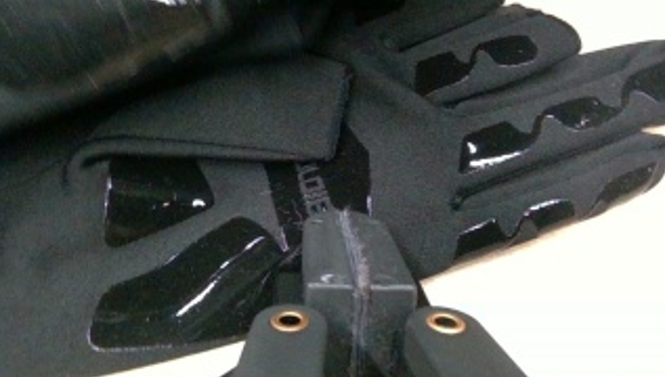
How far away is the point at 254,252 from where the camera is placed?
0.103m

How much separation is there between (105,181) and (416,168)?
3.24 inches

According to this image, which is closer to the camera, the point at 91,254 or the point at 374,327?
the point at 374,327

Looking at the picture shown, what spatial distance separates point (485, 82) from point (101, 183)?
11.1 centimetres

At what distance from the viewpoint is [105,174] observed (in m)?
0.120

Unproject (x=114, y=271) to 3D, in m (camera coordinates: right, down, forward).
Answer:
(-0.052, 0.020, 0.103)

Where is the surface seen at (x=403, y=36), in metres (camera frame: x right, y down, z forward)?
(0.022, -0.048, 0.150)

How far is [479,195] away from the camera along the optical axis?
0.361 feet

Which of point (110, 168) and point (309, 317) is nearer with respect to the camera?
point (309, 317)

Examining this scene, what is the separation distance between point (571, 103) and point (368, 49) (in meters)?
0.060

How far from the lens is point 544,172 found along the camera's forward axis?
0.376ft

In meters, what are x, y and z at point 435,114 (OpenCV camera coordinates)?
(0.028, -0.020, 0.128)

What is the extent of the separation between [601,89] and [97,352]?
141mm

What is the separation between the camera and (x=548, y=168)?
11.6cm

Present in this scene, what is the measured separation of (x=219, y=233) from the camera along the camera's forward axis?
107 millimetres

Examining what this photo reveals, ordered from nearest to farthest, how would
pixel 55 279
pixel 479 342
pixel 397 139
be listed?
pixel 479 342 → pixel 55 279 → pixel 397 139

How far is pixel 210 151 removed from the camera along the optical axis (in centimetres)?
11.9

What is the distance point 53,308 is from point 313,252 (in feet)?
0.206

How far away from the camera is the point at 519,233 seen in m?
0.104

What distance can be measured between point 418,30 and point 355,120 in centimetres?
4.4

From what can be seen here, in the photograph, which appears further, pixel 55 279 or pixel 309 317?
pixel 55 279

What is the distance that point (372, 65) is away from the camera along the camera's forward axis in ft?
0.473

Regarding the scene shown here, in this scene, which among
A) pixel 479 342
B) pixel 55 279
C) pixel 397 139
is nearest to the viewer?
pixel 479 342
